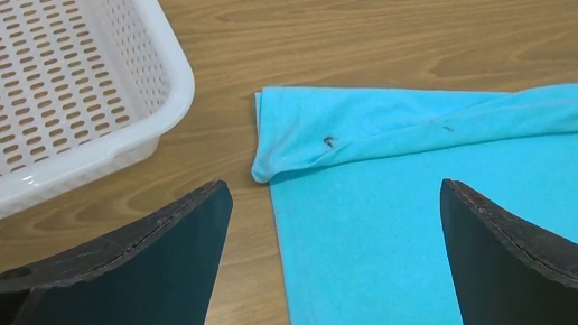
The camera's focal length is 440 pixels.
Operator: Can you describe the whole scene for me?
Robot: A bright turquoise piece of fabric is spread on a brown wood-grain surface, with its upper edge folded over. A white plastic basket full of small slots sits at the upper left. Two dark gripper fingers reach in from the lower left and lower right.
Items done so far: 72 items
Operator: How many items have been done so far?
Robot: So far, 72 items have been done.
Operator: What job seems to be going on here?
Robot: Probably folding or handling cloth
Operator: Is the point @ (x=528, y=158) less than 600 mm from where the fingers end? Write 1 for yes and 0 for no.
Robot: 1
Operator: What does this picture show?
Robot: A partly folded turquoise cloth lies on a wooden surface beside a white plastic basket, with two dark gripper fingers in the foreground.
